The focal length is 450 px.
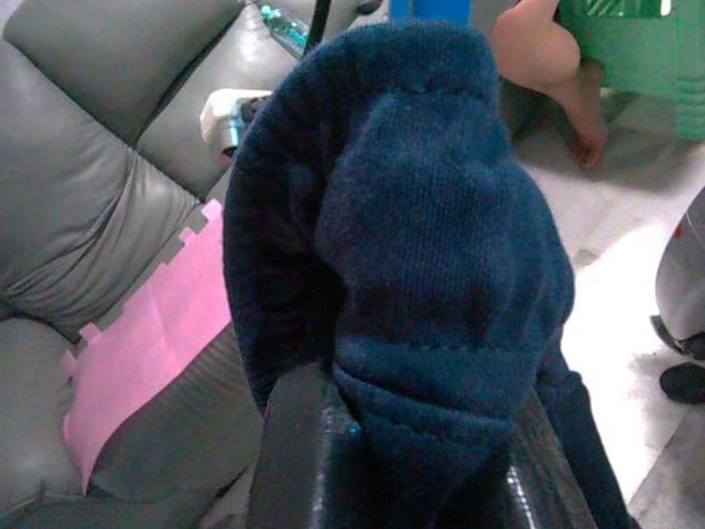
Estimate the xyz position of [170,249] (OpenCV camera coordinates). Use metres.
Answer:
(-0.468, -0.038, 1.119)

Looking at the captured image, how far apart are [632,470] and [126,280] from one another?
1.178 meters

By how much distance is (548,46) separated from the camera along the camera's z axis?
0.834m

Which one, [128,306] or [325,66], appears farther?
[128,306]

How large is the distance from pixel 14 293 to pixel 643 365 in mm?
1415

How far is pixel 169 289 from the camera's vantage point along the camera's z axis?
1.001 meters

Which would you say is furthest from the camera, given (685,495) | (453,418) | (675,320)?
(685,495)

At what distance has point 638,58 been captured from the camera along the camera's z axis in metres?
0.942

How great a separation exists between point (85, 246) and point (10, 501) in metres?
0.575

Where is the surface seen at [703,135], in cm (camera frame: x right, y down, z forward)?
(78.4, -29.2, 98.4)

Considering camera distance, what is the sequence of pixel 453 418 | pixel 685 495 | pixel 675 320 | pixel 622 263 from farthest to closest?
pixel 622 263 > pixel 685 495 > pixel 675 320 > pixel 453 418

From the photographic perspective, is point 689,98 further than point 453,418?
Yes

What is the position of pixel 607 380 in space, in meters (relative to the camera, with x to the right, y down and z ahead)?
(0.486, 0.223, 0.843)

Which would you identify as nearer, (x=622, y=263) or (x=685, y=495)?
(x=685, y=495)

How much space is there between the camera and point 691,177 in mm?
953

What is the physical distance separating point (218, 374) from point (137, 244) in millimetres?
492

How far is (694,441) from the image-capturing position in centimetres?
74.3

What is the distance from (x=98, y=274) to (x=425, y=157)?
1.242 meters

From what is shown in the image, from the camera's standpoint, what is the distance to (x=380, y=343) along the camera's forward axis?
61 millimetres

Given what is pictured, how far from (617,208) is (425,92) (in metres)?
1.100

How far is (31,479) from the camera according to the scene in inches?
31.08

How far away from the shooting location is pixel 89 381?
946 mm

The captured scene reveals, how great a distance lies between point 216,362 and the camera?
33.60 inches
